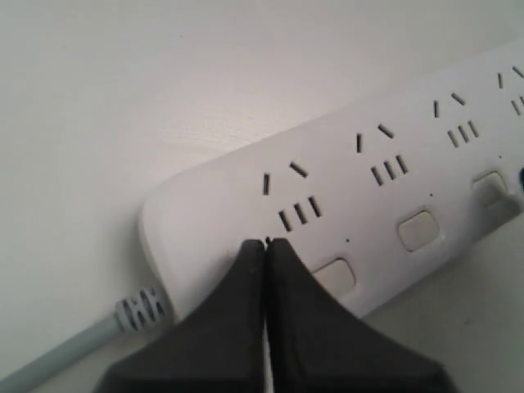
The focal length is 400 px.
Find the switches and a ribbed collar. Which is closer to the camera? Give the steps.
Switches: at (421, 230), depth ≈ 16.0 cm
Ribbed collar: at (143, 312), depth ≈ 13.1 cm
Compare the depths: 13.1 < 16.0
Answer: ribbed collar
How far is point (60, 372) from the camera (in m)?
0.130
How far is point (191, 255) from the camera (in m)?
0.127
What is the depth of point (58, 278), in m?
0.137
